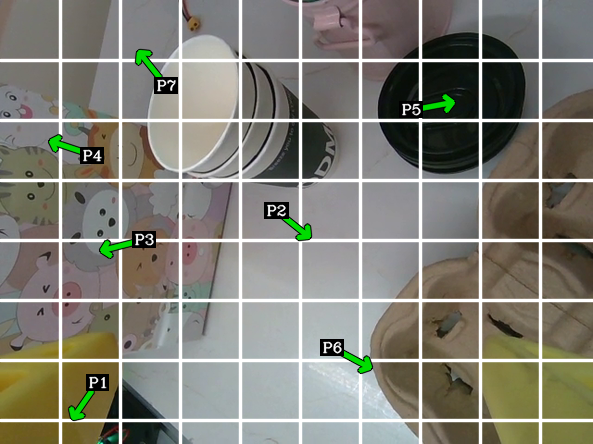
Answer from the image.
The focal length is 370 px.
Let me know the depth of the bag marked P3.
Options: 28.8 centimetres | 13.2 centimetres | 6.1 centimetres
28.8 centimetres
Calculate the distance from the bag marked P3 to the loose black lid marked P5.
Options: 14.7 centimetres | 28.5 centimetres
28.5 centimetres
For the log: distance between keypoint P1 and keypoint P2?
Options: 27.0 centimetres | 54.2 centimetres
27.0 centimetres
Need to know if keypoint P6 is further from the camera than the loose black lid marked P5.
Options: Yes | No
Yes
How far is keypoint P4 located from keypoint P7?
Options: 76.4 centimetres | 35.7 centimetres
35.7 centimetres
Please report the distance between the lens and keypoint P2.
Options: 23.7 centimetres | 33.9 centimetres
33.9 centimetres
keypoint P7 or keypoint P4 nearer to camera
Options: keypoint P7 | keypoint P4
keypoint P4
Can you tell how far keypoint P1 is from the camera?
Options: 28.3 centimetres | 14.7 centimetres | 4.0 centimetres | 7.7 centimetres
7.7 centimetres
